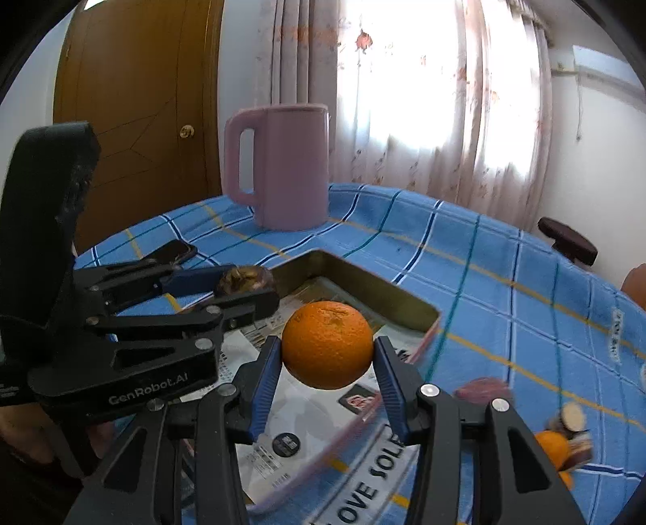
**Hey, which is nearer the camera, the orange near (327,343) or point (443,235)?**
orange near (327,343)

**please estimate depth for the mangosteen near (244,280)
(Unit: metres)**
0.149

**Is point (146,187) nearer the camera than point (437,128), or is it the reverse?**
point (146,187)

**What's the depth of point (433,169) in this frame, in metres?**
1.187

**How far back from the lens is point (147,319), in metres?**
0.085

**Less than 0.17 meters from the camera: is that where point (252,246) is? Answer yes or no.**
no

**How far back from the lens is point (442,380), in metres?**
0.178

